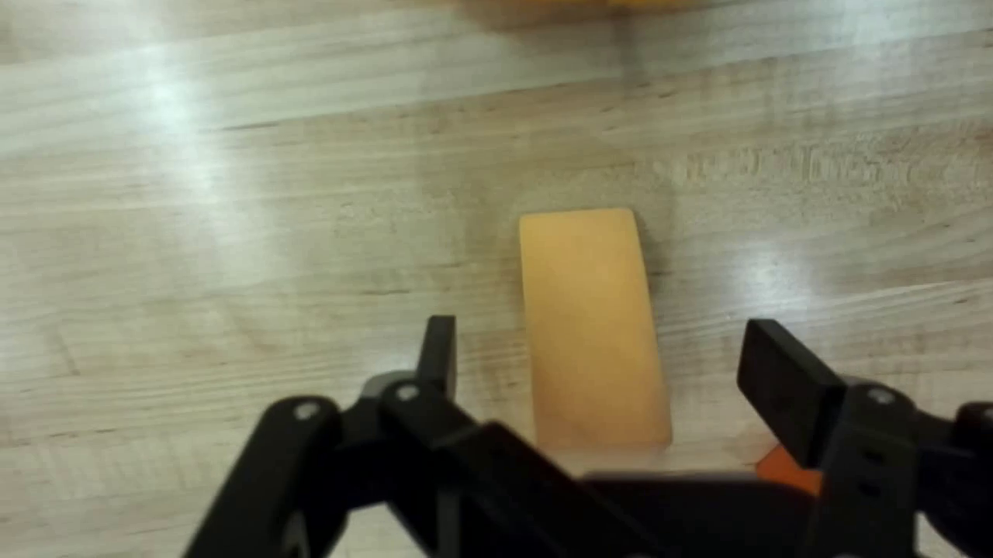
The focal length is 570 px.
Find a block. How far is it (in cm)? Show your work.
Pixel: (596, 332)
Edge pixels: (526, 344), (656, 335)
Span in the image = sqrt((656 - 526)^2 + (344 - 335)^2) = 130 px
True span: about 3.7 cm
Distance = focal length * true span / span in the image = 570 * 3.7 / 130 = 16.2 cm
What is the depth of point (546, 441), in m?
0.148
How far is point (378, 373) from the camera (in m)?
0.211
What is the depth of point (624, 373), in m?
0.154
